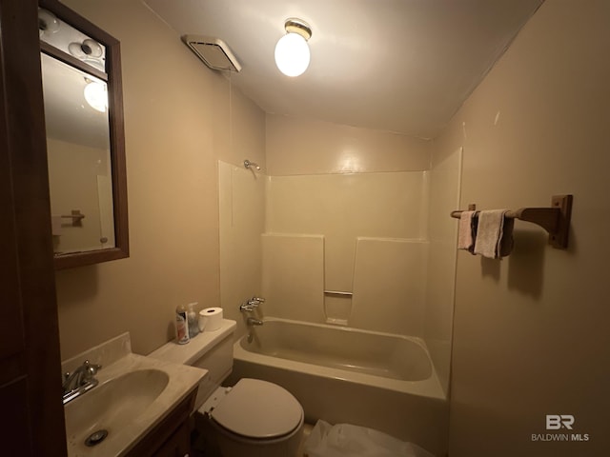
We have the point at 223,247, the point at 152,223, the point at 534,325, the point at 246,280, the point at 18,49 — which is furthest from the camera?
the point at 246,280

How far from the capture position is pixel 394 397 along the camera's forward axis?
59.8 inches

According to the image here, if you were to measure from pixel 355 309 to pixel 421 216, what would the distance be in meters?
1.07

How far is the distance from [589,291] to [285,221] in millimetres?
2109

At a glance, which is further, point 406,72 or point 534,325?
point 406,72

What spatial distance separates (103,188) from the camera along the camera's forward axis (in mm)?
934

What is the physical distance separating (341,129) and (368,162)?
404 mm

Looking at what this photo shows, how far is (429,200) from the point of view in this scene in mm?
2117

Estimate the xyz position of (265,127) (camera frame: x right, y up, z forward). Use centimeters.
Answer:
(-40, 103, 242)

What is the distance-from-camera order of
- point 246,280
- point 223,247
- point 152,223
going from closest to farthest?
1. point 152,223
2. point 223,247
3. point 246,280

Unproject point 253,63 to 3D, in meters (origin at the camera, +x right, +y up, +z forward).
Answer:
(-0.32, 1.02, 1.46)

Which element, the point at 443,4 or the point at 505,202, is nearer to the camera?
the point at 443,4

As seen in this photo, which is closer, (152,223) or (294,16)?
(294,16)

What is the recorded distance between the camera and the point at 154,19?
3.86ft

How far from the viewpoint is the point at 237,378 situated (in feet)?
5.90

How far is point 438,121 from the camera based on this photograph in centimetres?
172

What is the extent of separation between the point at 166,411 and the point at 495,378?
1.26 m

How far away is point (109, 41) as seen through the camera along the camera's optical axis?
89 centimetres

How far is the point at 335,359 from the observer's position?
2.30 meters

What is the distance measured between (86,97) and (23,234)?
0.79 metres

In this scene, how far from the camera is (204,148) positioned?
1.55 metres

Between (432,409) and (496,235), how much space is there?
1.25 m

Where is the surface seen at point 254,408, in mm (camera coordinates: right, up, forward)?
(-282, -998, 1311)
